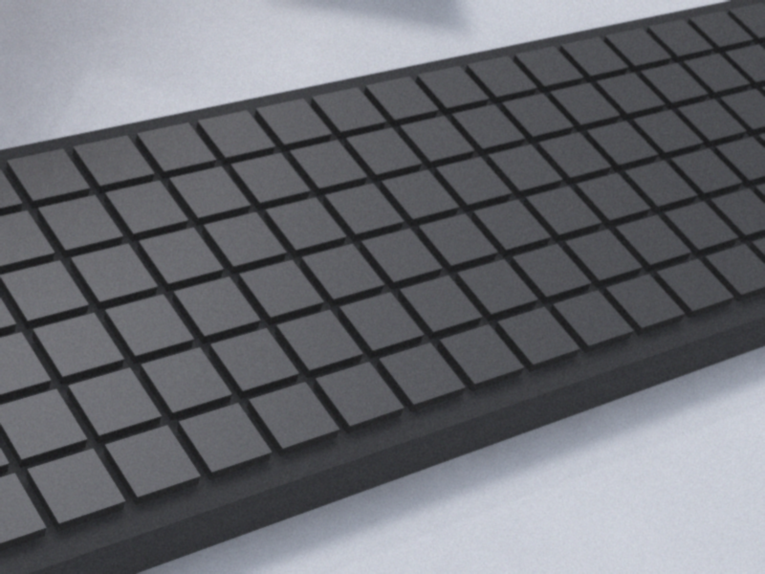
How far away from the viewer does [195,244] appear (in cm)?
44.4

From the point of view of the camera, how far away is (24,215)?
0.436m

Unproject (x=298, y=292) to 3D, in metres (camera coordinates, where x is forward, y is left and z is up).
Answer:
(0.440, 0.021, -0.001)

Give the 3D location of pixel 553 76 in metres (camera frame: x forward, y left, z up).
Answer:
(0.537, -0.053, 0.066)

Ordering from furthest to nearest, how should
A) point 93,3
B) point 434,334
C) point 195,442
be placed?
point 93,3 → point 434,334 → point 195,442

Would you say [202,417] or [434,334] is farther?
[434,334]

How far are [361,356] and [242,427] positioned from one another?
4.2cm

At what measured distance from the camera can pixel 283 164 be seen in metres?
0.475

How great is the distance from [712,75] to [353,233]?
160 millimetres

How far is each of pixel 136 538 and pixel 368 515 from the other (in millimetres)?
63

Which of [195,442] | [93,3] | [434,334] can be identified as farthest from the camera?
[93,3]

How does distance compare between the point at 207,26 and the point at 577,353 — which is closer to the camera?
the point at 577,353

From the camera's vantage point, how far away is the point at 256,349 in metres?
0.422

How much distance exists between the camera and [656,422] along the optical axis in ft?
1.519

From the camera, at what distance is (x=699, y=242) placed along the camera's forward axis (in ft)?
1.625

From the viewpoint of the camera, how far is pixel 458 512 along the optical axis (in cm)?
42.4

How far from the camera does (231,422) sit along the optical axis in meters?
0.404

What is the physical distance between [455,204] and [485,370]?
0.063m

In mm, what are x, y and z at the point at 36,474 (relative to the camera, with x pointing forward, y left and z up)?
(379, 76, -41)

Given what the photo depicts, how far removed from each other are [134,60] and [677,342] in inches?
7.19

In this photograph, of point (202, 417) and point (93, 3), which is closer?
point (202, 417)

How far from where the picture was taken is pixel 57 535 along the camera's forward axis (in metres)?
0.373

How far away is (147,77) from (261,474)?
163mm
